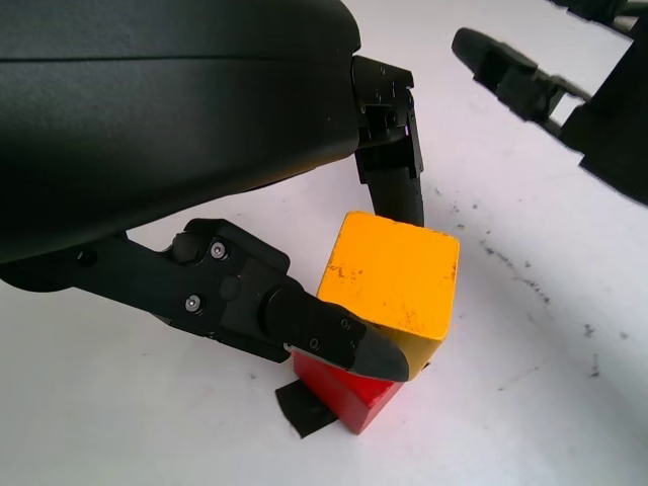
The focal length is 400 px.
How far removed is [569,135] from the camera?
0.619ft

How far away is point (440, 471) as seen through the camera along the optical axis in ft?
0.681

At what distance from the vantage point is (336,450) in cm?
20.8

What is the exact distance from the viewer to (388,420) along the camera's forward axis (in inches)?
8.69

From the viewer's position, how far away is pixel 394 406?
0.226 meters

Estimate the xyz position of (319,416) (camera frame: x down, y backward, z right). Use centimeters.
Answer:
(9.6, -21.4, -0.2)

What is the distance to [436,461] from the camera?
211 millimetres

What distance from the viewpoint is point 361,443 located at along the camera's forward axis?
0.695 ft

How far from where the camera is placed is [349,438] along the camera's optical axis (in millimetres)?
213

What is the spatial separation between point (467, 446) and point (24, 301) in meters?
0.263

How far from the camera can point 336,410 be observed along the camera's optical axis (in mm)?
210

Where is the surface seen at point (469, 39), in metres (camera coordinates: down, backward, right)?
(-0.098, -0.193, 0.072)

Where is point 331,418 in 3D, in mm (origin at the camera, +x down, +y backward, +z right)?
(97, -214, 5)
